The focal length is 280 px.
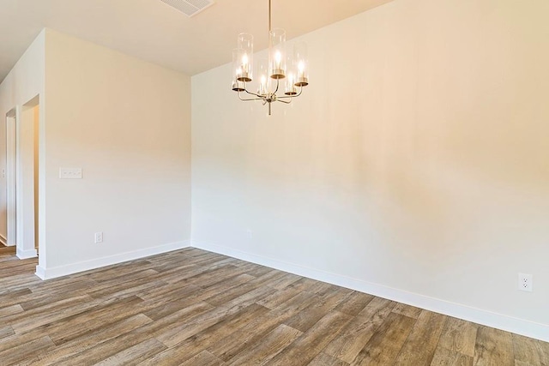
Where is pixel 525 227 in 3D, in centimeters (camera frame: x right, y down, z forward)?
(186, 33, 210)

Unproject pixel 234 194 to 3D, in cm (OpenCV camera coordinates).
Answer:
(-56, 16, 401)

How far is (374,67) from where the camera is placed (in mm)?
2779

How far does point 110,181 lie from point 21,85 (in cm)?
186

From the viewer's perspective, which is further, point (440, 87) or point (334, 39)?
point (334, 39)

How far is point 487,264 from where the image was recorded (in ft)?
7.38

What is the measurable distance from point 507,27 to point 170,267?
406cm

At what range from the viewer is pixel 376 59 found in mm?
2770

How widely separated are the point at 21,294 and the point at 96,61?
2.70m

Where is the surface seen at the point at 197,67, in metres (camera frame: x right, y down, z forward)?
(-1.14, -1.72, 4.20)

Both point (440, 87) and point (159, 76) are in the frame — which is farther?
point (159, 76)

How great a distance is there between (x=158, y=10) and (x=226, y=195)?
7.72 ft

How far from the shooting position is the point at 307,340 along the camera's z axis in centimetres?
205

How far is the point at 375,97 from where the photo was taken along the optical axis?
2.78 metres

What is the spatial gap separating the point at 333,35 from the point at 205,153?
247 cm

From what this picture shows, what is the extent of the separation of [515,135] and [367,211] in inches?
50.7

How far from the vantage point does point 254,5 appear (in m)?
2.67

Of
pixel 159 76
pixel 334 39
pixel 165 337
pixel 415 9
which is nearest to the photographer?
pixel 165 337

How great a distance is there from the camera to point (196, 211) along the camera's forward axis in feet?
15.1

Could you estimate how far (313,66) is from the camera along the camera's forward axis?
3.20m

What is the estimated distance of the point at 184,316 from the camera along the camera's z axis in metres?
2.37

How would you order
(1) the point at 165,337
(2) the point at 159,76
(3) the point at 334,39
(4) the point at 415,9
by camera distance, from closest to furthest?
(1) the point at 165,337, (4) the point at 415,9, (3) the point at 334,39, (2) the point at 159,76
